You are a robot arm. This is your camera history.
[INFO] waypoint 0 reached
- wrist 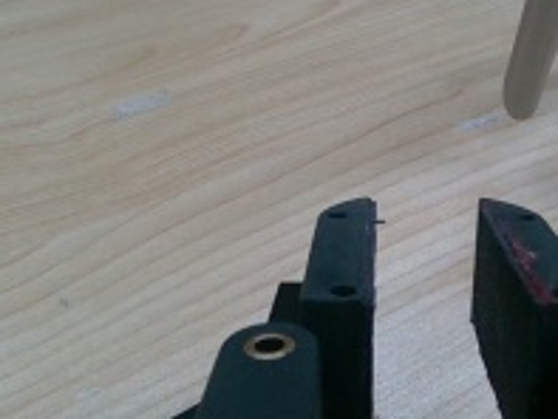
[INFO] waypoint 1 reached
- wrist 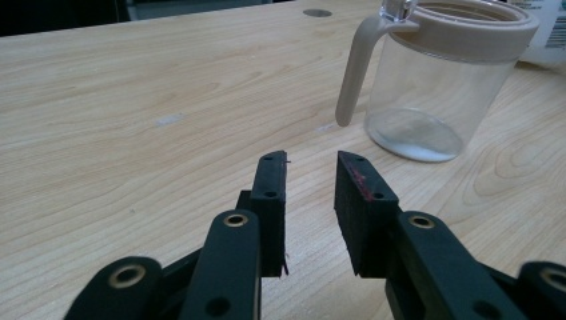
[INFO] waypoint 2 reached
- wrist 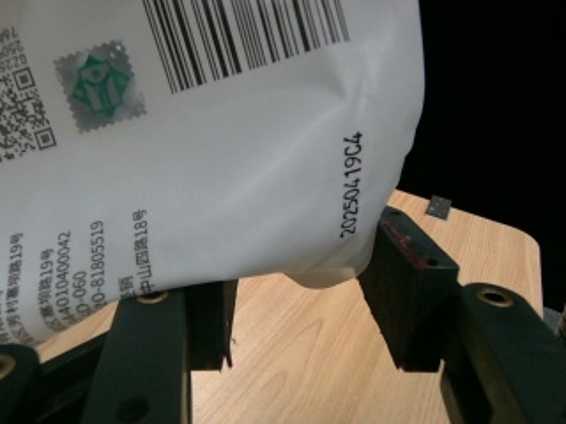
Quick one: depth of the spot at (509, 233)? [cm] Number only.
37.7
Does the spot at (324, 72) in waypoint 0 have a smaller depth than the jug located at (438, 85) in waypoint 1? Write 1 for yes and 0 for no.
0
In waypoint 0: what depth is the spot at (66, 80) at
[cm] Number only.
25.5
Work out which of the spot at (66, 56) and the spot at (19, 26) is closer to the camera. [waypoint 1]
spot at (66, 56)
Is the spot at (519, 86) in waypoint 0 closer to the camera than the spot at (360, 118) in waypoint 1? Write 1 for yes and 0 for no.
1
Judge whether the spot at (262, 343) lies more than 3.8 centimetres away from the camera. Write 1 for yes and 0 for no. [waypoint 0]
1
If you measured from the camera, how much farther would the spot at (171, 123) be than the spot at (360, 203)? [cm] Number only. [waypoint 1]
15.2
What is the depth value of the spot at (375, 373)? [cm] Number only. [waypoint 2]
22.3
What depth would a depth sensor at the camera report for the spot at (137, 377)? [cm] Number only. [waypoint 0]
15.3
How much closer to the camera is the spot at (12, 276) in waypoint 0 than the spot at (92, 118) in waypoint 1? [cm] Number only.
5.0
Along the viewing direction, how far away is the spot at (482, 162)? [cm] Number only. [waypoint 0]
20.2
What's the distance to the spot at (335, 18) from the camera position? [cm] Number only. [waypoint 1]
47.4
